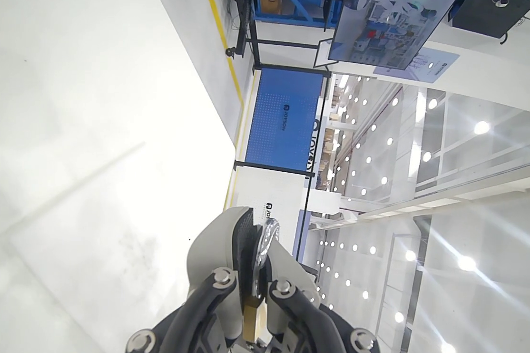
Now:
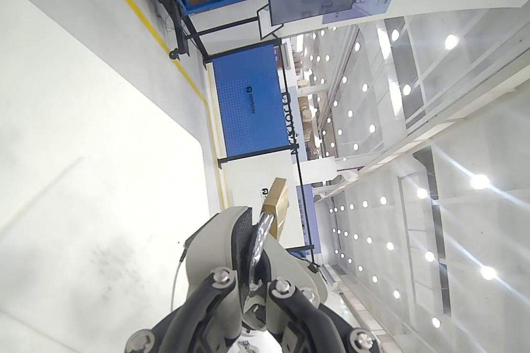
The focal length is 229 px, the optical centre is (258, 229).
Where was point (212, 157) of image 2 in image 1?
[231, 157]
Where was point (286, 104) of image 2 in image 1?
[315, 131]
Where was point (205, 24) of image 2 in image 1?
[267, 34]
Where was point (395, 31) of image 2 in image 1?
[433, 100]
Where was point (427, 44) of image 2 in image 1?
[459, 123]
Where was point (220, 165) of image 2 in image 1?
[236, 167]
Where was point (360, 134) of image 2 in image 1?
[371, 182]
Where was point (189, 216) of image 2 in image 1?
[207, 216]
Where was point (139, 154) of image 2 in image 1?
[190, 151]
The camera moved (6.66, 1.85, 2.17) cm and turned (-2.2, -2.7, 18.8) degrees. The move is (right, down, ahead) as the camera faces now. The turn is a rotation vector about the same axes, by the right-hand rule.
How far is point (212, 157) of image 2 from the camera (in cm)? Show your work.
Match in image 1: (231, 157)
Lens distortion: small
Corrected for the turn = (231, 157) rotated by (2.2, 2.7, -18.8) degrees = (218, 159)
Parallax in x = 218 - 212 = 6 px, too small to triangulate
Estimated depth ≈ 291.3 cm
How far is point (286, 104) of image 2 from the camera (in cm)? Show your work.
Match in image 1: (315, 131)
Lens distortion: small
Corrected for the turn = (315, 131) rotated by (2.2, 2.7, -18.8) degrees = (290, 104)
Parallax in x = 290 - 286 = 4 px, too small to triangulate
Estimated depth ≈ 296.9 cm
